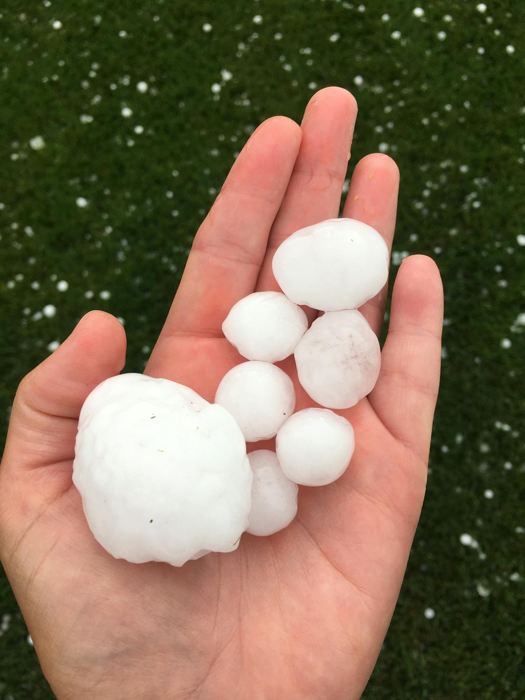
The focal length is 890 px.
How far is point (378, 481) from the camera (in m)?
0.259
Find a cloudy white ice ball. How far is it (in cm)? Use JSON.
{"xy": [161, 472], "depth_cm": 23.1}
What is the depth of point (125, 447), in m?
0.232
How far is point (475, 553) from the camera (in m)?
0.339
